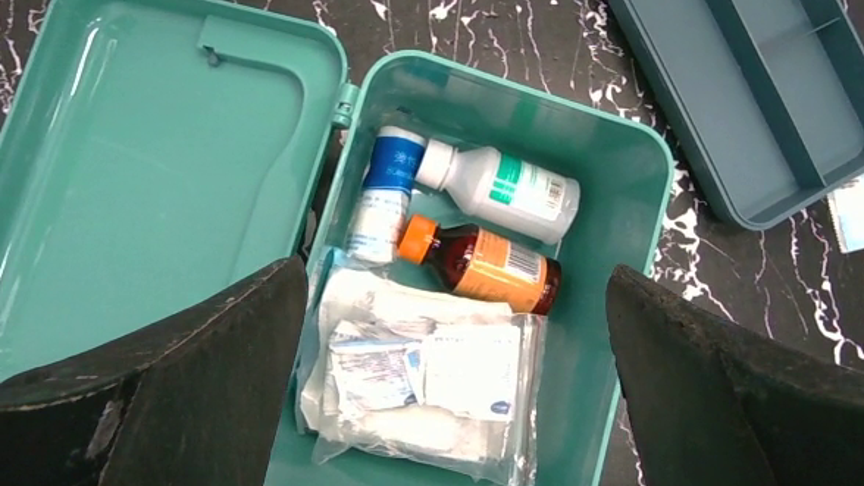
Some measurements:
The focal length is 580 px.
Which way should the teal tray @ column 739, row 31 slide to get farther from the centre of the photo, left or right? right
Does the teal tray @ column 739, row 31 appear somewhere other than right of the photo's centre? no
